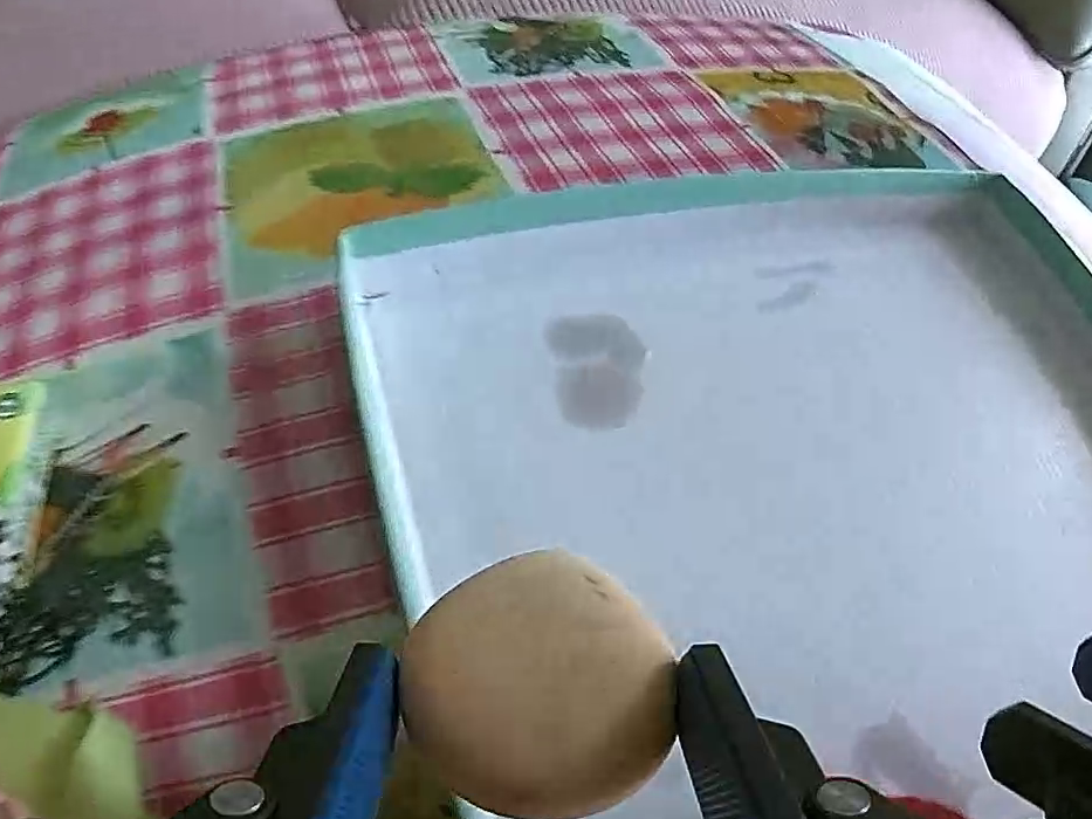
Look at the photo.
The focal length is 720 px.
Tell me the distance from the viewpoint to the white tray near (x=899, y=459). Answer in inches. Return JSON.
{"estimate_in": 8.2}

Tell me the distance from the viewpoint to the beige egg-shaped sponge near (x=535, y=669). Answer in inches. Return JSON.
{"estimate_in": 4.5}

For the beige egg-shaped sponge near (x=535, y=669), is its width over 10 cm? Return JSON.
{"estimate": false}

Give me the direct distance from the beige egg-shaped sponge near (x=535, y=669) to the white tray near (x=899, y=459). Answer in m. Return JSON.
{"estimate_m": 0.156}

